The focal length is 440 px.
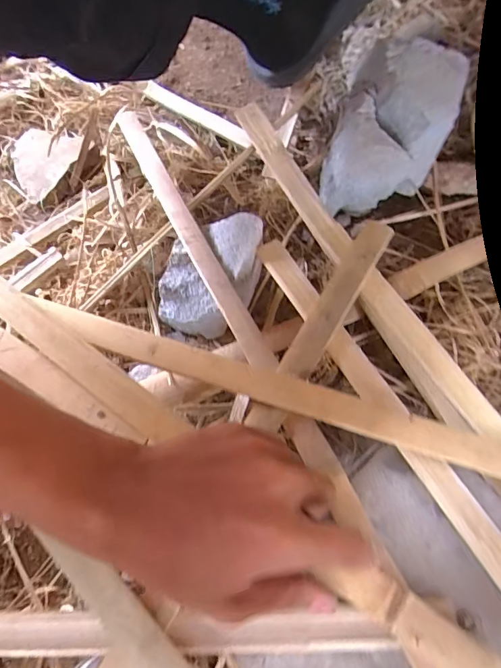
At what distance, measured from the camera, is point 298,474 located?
0.23m

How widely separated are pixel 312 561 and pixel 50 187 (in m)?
0.42

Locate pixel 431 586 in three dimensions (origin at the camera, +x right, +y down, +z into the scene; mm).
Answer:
(112, 155, 268)

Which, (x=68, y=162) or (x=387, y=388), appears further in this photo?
(x=68, y=162)

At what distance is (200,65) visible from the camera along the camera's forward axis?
21.92 inches

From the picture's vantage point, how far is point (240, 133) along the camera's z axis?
50.0 centimetres

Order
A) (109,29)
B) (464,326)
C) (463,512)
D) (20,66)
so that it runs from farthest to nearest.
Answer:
1. (20,66)
2. (464,326)
3. (109,29)
4. (463,512)

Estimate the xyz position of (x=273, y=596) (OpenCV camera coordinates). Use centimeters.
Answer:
(1.2, 13.8, 22.9)

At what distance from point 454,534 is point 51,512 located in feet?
0.80

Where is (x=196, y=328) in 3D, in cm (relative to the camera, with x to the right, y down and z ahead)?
(-4.9, -0.5, 39.3)

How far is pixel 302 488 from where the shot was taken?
0.23m

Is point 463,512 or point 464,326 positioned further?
point 464,326

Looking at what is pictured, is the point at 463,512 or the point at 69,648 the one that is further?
the point at 463,512

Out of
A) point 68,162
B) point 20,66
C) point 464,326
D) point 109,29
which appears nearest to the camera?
point 109,29

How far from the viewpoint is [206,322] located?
0.39 meters

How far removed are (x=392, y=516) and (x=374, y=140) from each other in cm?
33.9

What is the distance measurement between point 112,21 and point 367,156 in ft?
0.81

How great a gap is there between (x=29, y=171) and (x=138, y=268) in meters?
0.17

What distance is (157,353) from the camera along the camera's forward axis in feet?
0.99

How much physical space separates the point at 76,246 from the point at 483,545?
416 mm

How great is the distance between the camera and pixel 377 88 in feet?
1.52

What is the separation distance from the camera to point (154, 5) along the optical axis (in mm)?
343

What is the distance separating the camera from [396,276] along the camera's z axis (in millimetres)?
413
